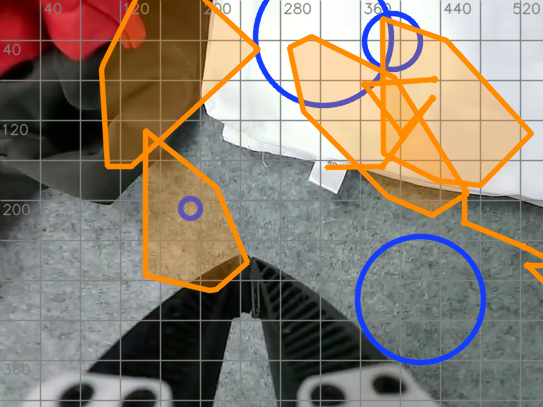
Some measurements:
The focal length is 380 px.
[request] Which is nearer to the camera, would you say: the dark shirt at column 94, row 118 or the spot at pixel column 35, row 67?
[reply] The spot at pixel column 35, row 67
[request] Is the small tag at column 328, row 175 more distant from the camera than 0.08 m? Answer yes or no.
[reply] Yes
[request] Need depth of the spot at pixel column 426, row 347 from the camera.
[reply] 0.210 m
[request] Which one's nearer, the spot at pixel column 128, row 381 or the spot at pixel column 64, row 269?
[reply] The spot at pixel column 128, row 381
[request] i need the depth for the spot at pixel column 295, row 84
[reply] 0.179 m
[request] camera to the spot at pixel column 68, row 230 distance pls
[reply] 0.203 m
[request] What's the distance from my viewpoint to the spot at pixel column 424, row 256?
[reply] 0.201 m
